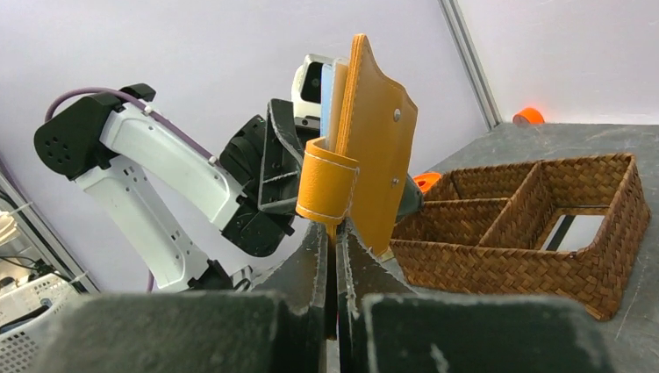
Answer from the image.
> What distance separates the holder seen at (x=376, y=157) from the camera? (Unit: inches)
I'd estimate 5.7 inches.
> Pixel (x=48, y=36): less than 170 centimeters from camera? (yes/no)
yes
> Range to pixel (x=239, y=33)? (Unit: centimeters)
Maybe 79.8 centimeters.
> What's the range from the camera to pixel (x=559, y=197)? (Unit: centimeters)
It's 50.9 centimeters away.
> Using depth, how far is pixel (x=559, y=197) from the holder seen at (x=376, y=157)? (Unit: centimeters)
About 47.0 centimeters apart.
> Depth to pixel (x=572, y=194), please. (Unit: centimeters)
The camera is 49.4 centimeters from pixel (x=572, y=194).
